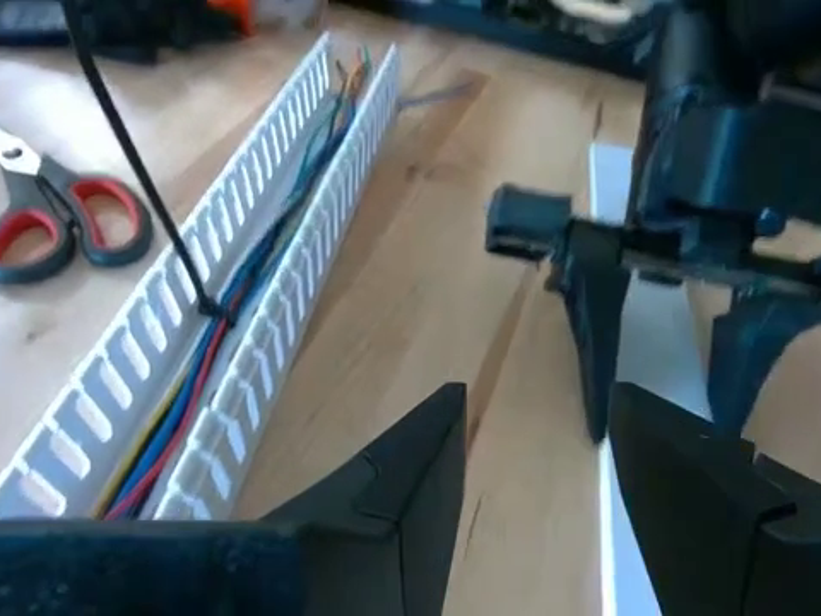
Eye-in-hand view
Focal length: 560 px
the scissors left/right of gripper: Left.
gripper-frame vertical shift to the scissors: 1.7 cm up.
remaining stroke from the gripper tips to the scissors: 19.9 cm.
